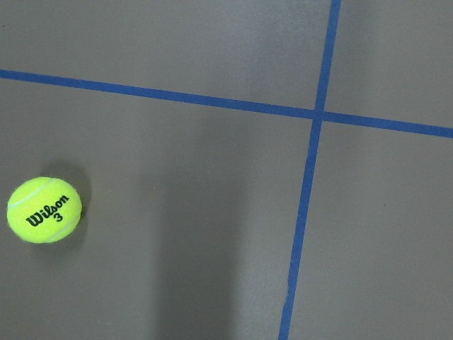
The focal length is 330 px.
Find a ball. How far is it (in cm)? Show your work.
Position in the image: (44, 207)
Endpoints: (44, 177), (44, 242)
Apparent span = 242 − 177 = 65 px
Actual span ≈ 6.5 cm
Distance from the camera = focal length × actual span ÷ apparent span = 330 × 6.5 ÷ 65 = 33.0 cm
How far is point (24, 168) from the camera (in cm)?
38.4
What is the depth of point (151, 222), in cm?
36.8
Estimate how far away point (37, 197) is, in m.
0.317
